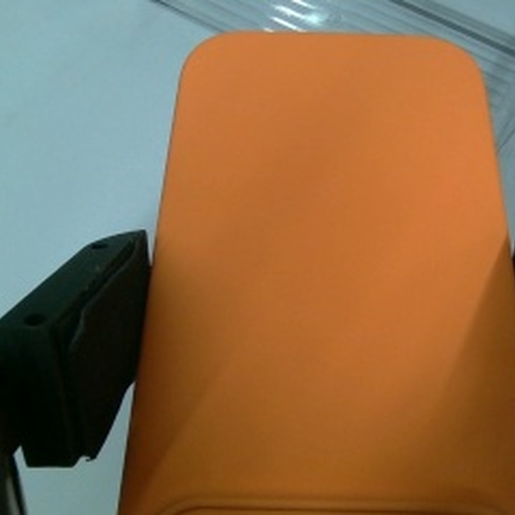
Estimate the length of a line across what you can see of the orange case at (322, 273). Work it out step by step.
True size ≈ 6.7 cm
Endpoints: (153, 273), (511, 273)
Size in pixels = 511 - 153 = 358 px
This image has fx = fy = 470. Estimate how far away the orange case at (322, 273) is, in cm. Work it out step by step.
Distance = focal length · true size / size in pixels = 470 · 6.7 / 358 = 8.8 cm
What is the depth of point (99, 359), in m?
0.073
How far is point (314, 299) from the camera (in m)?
0.084
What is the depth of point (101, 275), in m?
0.076
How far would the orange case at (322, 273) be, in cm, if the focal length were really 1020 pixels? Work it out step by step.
Distance = focal length · true size / size in pixels = 1020 · 6.7 / 358 = 19.1 cm
